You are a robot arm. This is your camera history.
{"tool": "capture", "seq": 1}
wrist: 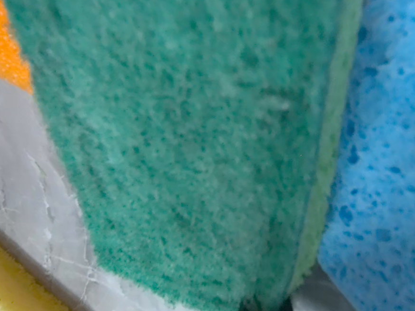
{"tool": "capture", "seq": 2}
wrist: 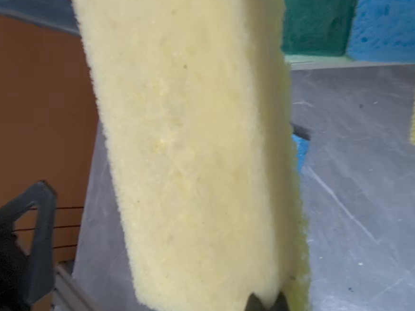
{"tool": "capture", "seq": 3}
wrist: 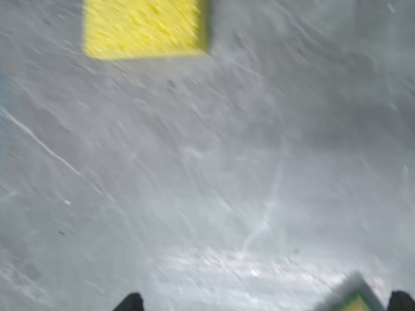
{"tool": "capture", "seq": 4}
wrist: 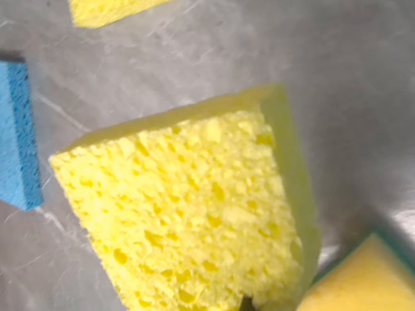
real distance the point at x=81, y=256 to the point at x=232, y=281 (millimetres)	260
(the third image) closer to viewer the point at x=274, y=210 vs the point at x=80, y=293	point at x=274, y=210
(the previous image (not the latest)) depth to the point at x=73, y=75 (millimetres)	240
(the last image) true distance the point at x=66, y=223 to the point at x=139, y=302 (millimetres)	229
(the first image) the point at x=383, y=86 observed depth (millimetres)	59
